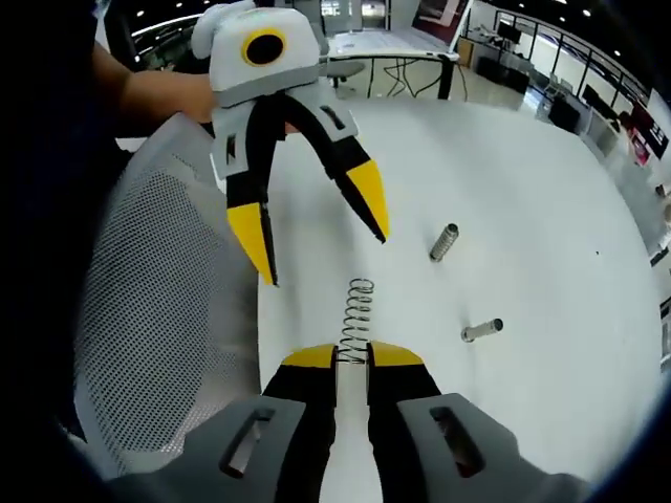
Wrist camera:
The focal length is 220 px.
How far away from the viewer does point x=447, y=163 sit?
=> 31.8cm, roughly.
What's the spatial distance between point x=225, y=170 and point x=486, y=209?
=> Best guess: 31.7cm.
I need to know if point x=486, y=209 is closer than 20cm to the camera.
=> No.
